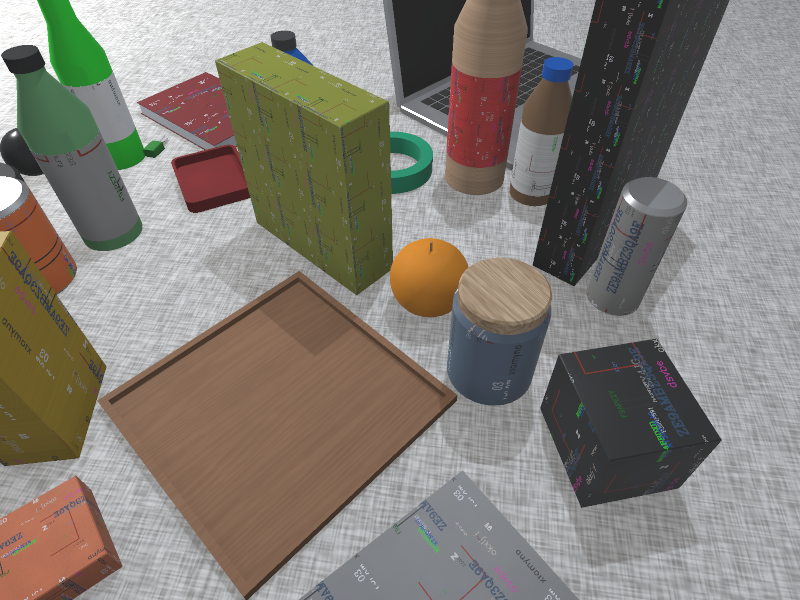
Edge to edge, the can seen at column 635, row 244 spans fifty-one millimetres.
The photo places the plug seen at column 155, row 147 at a depth of seven hundred thirty-eight millimetres.
The true length of the can seen at column 635, row 244, not its pixel size, is one hundred thirty-seven millimetres.
Looking through the camera, the can seen at column 635, row 244 is about four hundred seventy-six millimetres away.
